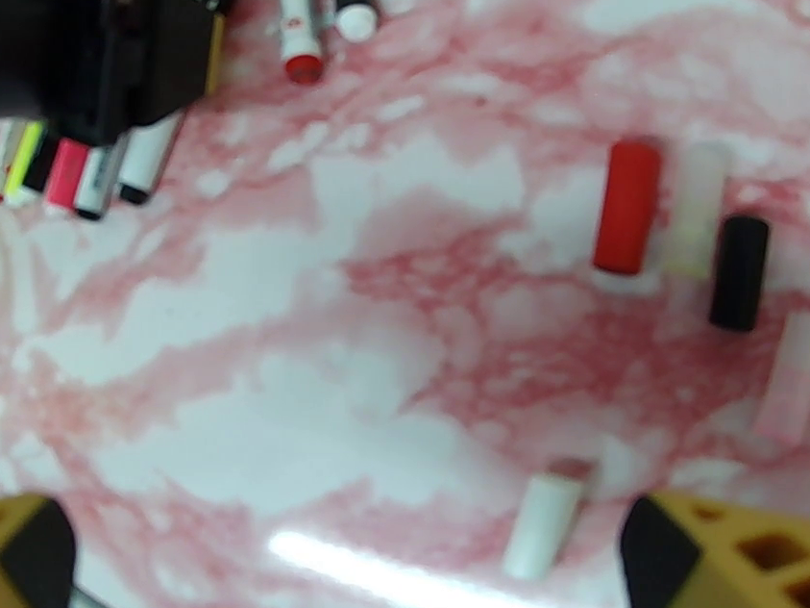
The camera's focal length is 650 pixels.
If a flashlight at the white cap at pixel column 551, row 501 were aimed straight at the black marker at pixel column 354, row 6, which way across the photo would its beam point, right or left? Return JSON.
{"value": "left"}
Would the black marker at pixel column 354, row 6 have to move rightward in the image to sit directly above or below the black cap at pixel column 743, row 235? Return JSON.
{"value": "yes"}
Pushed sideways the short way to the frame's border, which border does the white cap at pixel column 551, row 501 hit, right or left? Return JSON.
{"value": "right"}
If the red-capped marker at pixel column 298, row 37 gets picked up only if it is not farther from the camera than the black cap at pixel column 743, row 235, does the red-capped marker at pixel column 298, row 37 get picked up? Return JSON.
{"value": "no"}
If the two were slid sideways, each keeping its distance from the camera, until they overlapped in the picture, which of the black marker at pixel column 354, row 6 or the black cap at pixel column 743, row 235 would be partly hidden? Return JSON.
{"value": "the black marker"}
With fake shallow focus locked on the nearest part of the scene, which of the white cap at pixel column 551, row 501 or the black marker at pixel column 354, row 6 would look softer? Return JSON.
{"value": "the black marker"}
